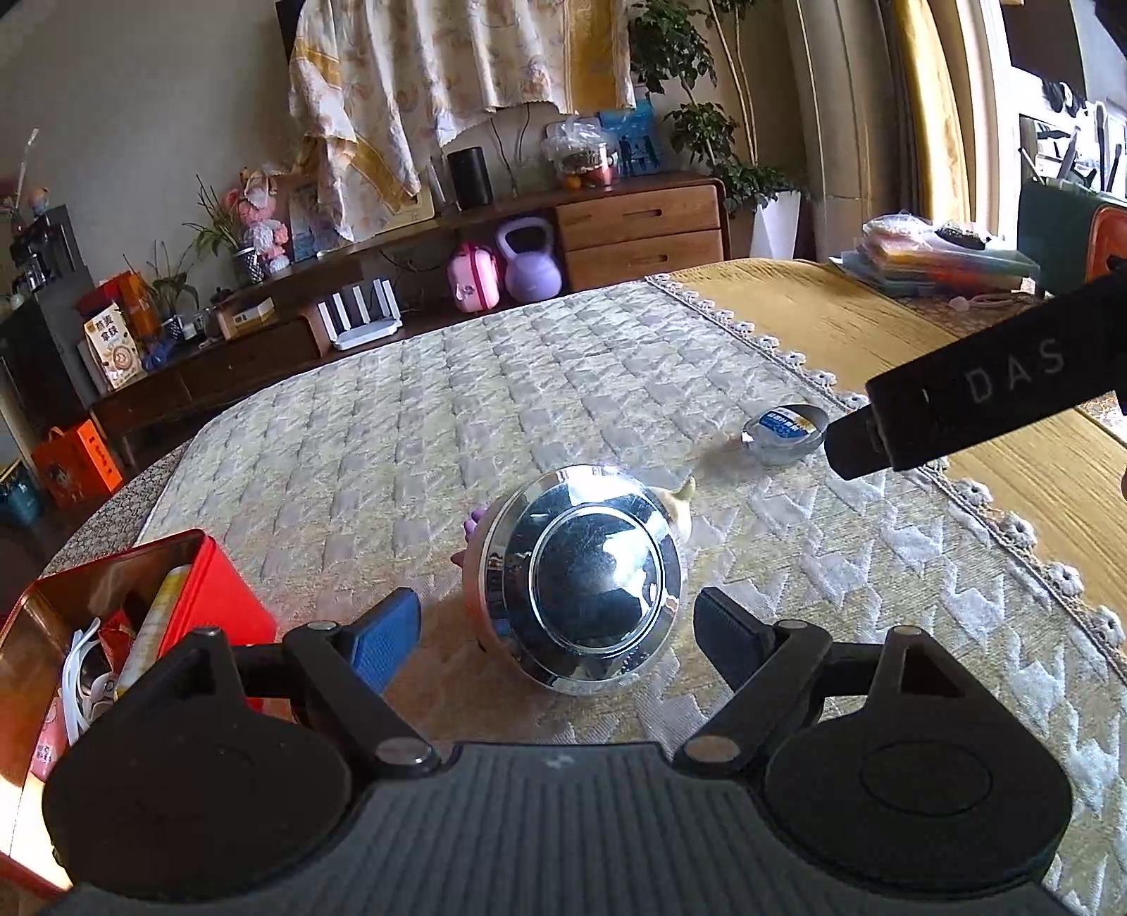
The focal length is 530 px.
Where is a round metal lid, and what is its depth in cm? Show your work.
Position in the image: (581, 554)
Endpoints: (554, 471), (610, 685)
Apparent size = √((610 - 554)² + (685 - 471)²) = 221 px
Actual size ≈ 6.7 cm
Distance from the camera = focal length · actual size / apparent size = 530 · 6.7 / 221 = 16.1 cm
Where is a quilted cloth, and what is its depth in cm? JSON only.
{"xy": [338, 485], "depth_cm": 32.5}
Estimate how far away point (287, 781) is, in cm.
4.8
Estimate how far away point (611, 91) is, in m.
1.355
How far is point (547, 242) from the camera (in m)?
1.492
